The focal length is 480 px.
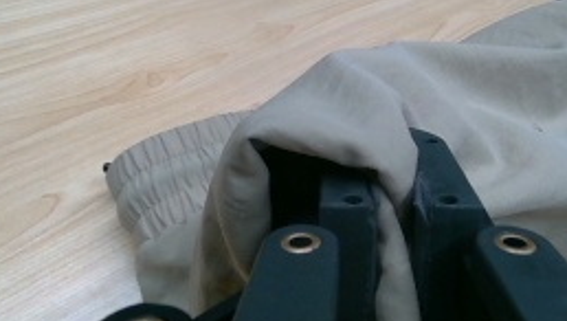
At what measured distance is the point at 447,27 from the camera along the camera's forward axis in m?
0.42

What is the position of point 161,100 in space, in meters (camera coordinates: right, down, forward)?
(-0.080, -0.041, 0.325)

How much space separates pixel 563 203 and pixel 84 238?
8.83 inches

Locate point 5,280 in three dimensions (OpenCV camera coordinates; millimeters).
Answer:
(-130, 56, 240)

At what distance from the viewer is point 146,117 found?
12.38 inches

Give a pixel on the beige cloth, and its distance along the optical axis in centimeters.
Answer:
(546, 97), 15.3 centimeters

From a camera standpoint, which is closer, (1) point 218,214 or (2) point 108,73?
(1) point 218,214

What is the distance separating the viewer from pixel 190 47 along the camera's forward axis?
36.4 cm

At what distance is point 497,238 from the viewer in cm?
7.0

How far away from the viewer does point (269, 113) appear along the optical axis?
0.310 ft

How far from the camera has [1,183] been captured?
10.76 inches

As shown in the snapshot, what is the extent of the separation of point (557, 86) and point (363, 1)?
1.007 ft

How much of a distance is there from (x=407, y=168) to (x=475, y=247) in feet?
0.08

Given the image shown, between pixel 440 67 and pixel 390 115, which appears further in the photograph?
pixel 440 67

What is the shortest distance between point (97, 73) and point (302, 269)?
30.7 cm

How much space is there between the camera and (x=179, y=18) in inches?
15.19

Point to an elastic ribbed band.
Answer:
(163, 174)

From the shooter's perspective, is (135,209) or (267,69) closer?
(135,209)

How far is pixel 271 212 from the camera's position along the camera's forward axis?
9.8 centimetres
